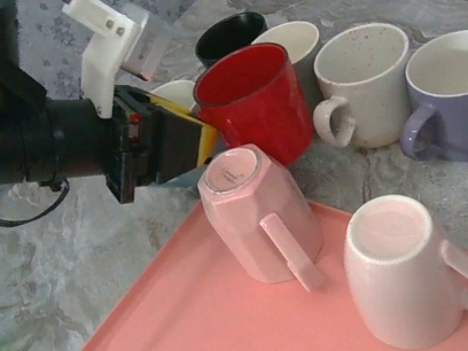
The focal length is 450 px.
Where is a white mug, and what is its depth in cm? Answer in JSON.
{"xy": [361, 62], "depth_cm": 45.8}
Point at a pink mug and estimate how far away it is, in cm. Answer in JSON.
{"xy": [259, 213], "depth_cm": 33.9}
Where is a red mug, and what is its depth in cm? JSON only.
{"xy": [249, 96], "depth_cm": 35.3}
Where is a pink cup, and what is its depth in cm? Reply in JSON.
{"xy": [407, 274], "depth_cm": 26.7}
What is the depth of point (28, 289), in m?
0.531
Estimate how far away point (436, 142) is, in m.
0.399
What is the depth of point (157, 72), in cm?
74.2
